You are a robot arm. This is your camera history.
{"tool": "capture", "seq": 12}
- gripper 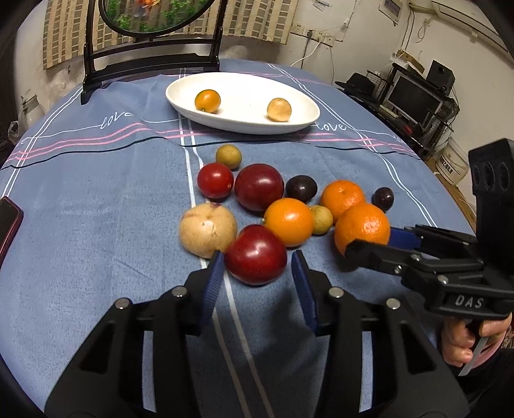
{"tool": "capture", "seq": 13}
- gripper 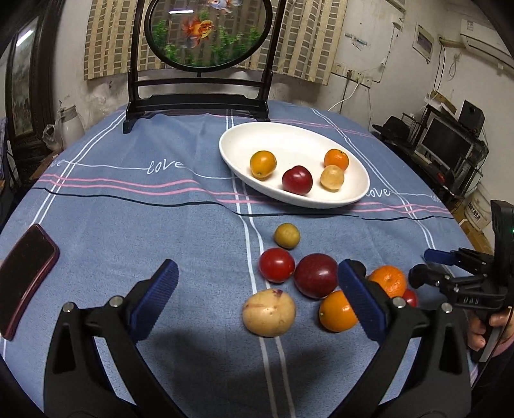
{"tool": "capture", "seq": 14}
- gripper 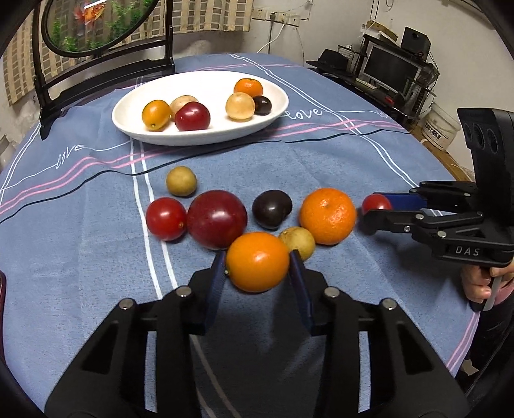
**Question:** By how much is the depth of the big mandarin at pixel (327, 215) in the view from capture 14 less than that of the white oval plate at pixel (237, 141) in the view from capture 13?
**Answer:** 202 mm

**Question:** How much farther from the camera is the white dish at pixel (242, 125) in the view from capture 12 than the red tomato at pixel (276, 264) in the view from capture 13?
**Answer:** 49 mm

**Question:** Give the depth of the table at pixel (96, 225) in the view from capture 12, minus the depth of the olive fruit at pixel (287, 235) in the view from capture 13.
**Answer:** -69 mm

